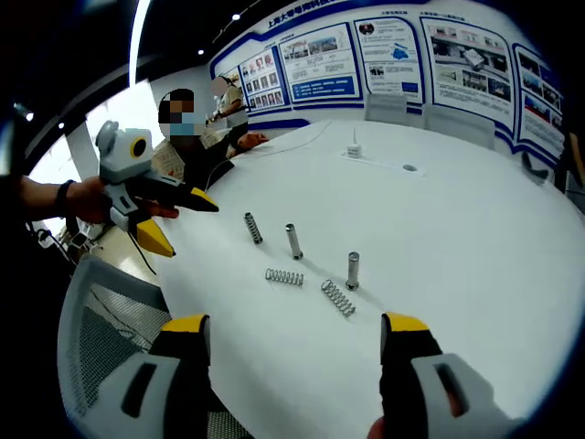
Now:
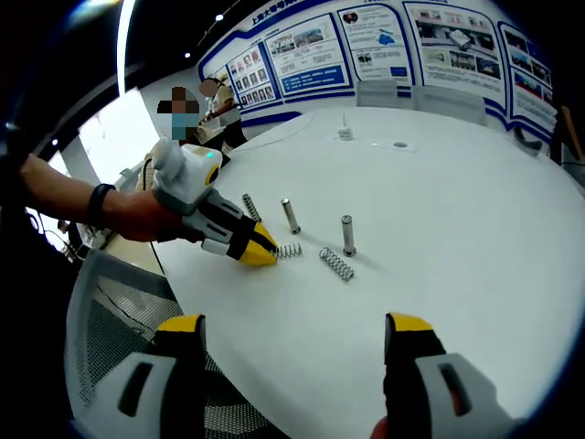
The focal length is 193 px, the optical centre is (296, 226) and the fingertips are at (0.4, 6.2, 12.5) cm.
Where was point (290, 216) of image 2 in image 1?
[293, 240]
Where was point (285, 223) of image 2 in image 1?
[287, 247]
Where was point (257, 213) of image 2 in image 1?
[258, 233]
